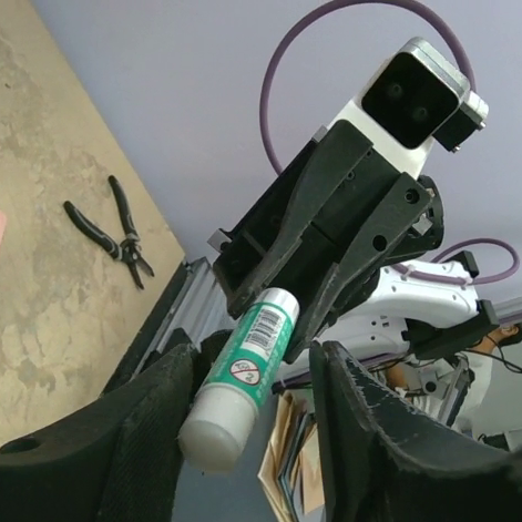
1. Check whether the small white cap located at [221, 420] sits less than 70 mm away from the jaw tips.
yep
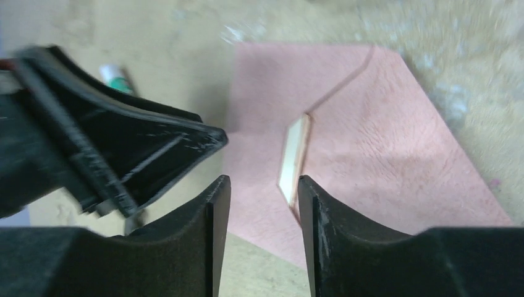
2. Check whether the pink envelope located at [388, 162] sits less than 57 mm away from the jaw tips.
nope
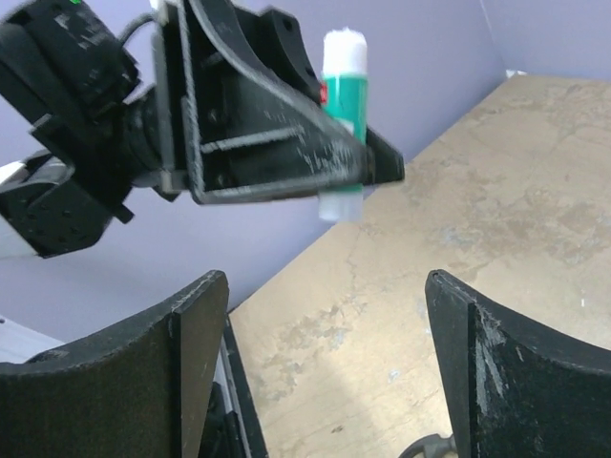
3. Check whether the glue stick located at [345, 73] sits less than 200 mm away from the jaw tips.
yep
